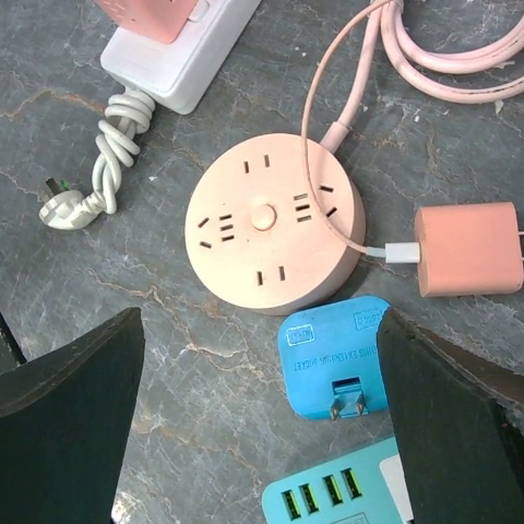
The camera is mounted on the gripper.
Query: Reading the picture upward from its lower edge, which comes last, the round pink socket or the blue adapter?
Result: the round pink socket
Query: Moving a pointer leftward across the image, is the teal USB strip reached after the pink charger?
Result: yes
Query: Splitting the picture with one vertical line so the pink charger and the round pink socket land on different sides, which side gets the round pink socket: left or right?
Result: left
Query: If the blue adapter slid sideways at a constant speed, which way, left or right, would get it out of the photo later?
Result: left
